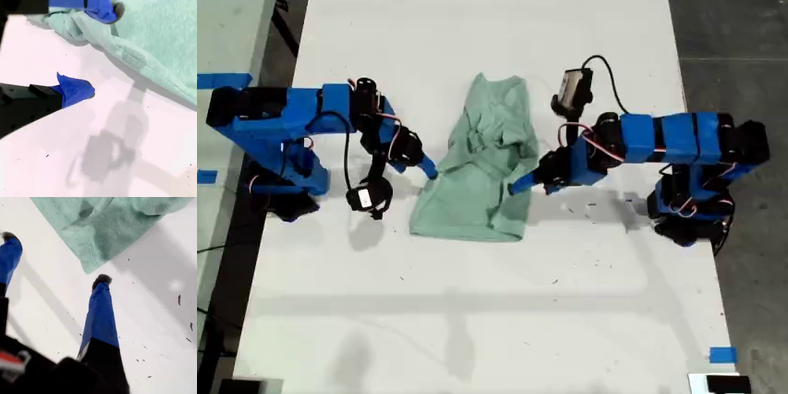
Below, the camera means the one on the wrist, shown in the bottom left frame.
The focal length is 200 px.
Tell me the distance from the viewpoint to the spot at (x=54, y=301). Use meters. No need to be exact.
It's roughly 0.30 m from the lens.
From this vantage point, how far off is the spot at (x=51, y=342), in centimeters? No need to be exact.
Approximately 36 cm.
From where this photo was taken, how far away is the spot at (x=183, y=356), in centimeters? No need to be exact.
Roughly 23 cm.
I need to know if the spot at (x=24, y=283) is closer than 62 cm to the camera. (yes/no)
Yes.
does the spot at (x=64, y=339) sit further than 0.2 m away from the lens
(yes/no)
Yes.
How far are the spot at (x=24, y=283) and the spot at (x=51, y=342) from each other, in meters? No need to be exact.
roughly 0.12 m
